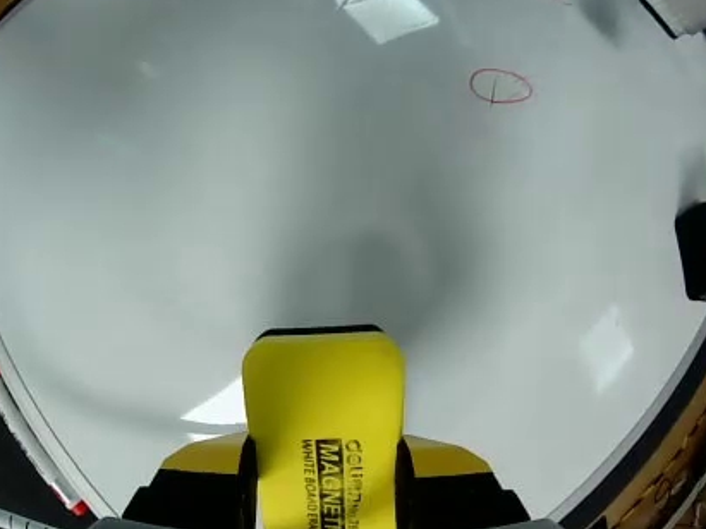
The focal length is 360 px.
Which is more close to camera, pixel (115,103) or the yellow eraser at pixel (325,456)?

The yellow eraser at pixel (325,456).

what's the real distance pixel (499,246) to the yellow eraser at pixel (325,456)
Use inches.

5.5 inches.

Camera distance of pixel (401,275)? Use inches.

6.8 inches.

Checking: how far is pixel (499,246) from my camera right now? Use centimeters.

18.1 centimeters.

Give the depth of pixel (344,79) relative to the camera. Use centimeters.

17.5 centimeters.

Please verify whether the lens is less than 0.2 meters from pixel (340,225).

Yes.

